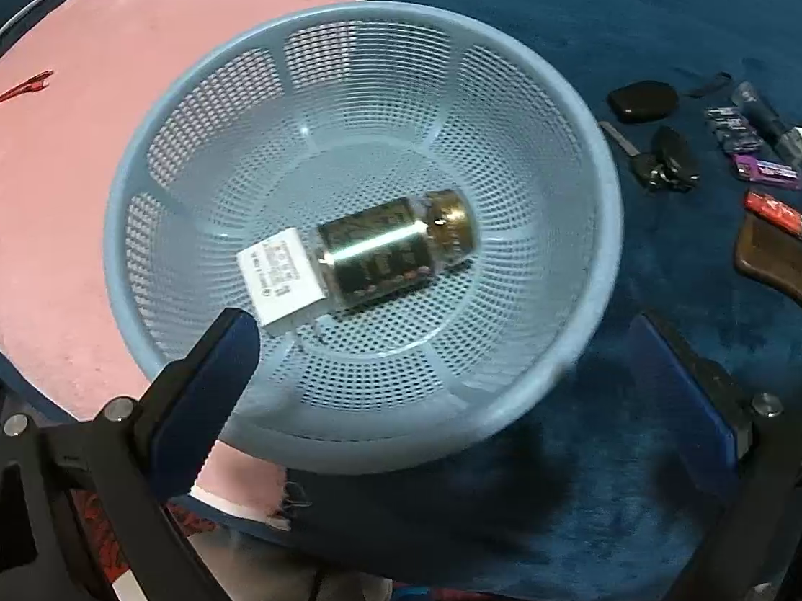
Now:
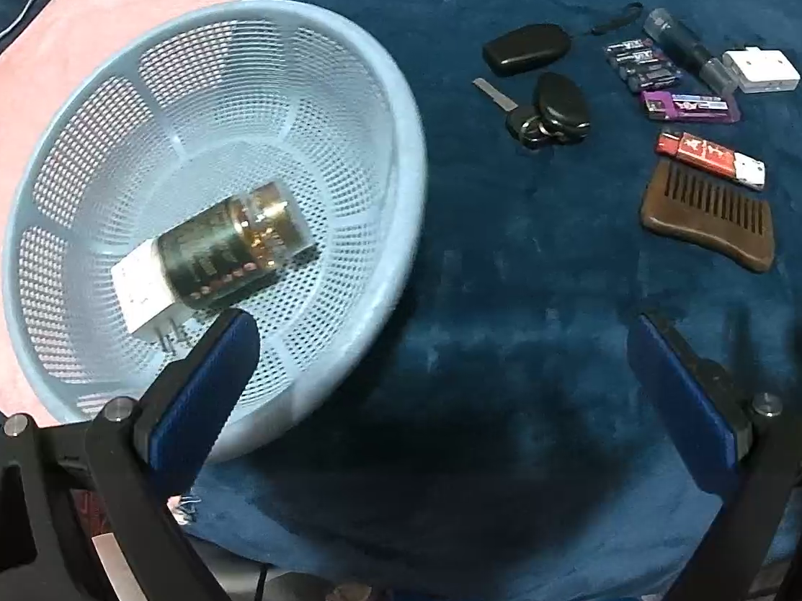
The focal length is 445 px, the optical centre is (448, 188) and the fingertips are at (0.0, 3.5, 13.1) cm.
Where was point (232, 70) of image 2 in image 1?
[384, 70]
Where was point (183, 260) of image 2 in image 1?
[354, 255]
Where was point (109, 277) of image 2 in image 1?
[227, 260]
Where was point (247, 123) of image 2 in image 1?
[387, 125]
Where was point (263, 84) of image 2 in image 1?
[412, 90]
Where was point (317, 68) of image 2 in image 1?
[482, 87]
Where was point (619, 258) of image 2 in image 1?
[719, 293]
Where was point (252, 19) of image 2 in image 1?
[423, 26]
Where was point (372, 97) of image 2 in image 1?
[545, 123]
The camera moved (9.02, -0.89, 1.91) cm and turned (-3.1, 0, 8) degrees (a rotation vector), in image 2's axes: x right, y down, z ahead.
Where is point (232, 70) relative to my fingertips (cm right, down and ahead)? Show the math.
Match in image 1: (384, 70)
Lens distortion: too large to triangulate
Estimated depth: about 26.8 cm
Right of the camera: about -14.6 cm
Down from the camera: about -8.0 cm
From the fingertips = (right, down, depth) - fingertips = (-14.6, -8.0, 26.8) - (0.0, 3.5, 13.1) = (-14.6, -11.5, 13.7) cm
Between the fingers? no
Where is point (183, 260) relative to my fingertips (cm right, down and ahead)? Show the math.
Match in image 1: (354, 255)
Lens distortion: too large to triangulate
Estimated depth: about 19.1 cm
Right of the camera: about -13.2 cm
Down from the camera: about 3.6 cm
From the fingertips = (right, down, depth) - fingertips = (-13.2, 3.6, 19.1) - (0.0, 3.5, 13.1) = (-13.2, 0.1, 6.0) cm
Between the fingers? no
